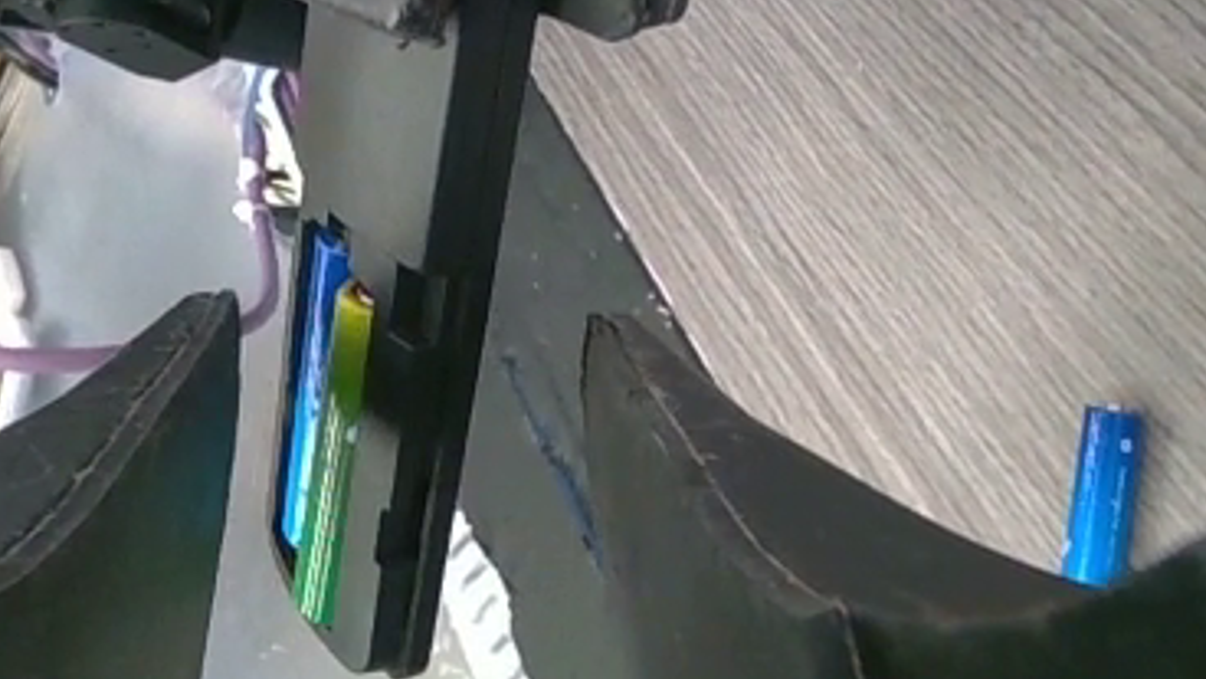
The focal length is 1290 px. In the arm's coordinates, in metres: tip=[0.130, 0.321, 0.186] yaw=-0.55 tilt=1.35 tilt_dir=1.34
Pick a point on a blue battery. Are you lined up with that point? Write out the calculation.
Blue battery: at (1115, 437)
Spot straight below the gripper: (406, 331)
Gap right in the picture ≈ -0.001 m
Gap up in the picture ≈ -0.002 m
Picture right, in the arm's axes = (cos(yaw), sin(yaw)) = (cos(-0.55), sin(-0.55)) = (0.853, -0.523)
Picture up, in the arm's axes = (-sin(yaw), cos(yaw)) = (0.523, 0.853)
Move = gap right × picture right + gap up × picture up = -0.001 × (0.853, -0.523) + (-0.002) × (0.523, 0.853) = (-0.002, -0.001) m
Target = tip + move = (0.130, 0.321) + (-0.002, -0.001) = (0.128, 0.320) m
Distance to move = √((-0.002)² + (-0.001)²) = 0.002 m
Lined up (within 0.02 m)? 0.002 < 0.02, so yes
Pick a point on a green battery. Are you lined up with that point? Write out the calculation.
Green battery: at (319, 555)
Spot straight below the gripper: (406, 331)
Gap right in the picture ≈ -0.017 m
Gap up in the picture ≈ -0.026 m
Picture right, in the arm's axes = (cos(yaw), sin(yaw)) = (cos(-0.55), sin(-0.55)) = (0.853, -0.523)
Picture up, in the arm's axes = (-sin(yaw), cos(yaw)) = (0.523, 0.853)
Move = gap right × picture right + gap up × picture up = -0.017 × (0.853, -0.523) + (-0.026) × (0.523, 0.853) = (-0.028, -0.013) m
Target = tip + move = (0.130, 0.321) + (-0.028, -0.013) = (0.102, 0.308) m
Distance to move = √((-0.028)² + (-0.013)²) = 0.031 m
Lined up (within 0.02 m)? 0.031 ≥ 0.02, so no
